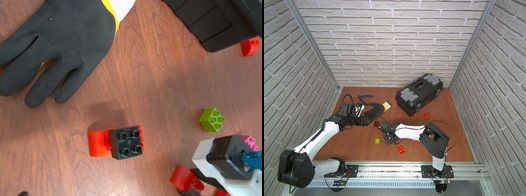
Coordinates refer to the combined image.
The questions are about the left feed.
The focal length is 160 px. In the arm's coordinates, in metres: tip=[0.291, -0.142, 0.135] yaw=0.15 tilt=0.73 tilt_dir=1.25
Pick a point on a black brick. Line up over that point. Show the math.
Black brick: pixel (127, 142)
Spot straight below the gripper: (74, 162)
Offset right in the picture ≈ 0.049 m
Offset up in the picture ≈ 0.026 m
Picture right, in the arm's axes = (cos(yaw), sin(yaw)) = (cos(0.15), sin(0.15)) = (0.989, 0.149)
Picture up, in the arm's axes = (-sin(yaw), cos(yaw)) = (-0.149, 0.989)
Move = offset right × picture right + offset up × picture up = 0.049 × (0.989, 0.149) + 0.026 × (-0.149, 0.989) = (0.045, 0.033) m
New position = tip + move = (0.291, -0.142) + (0.045, 0.033) = (0.336, -0.109) m
Length of the move = √(0.045² + 0.033²) = 0.056 m
Lined up before the move (within 0.02 m)? 0.056 ≥ 0.02, so no
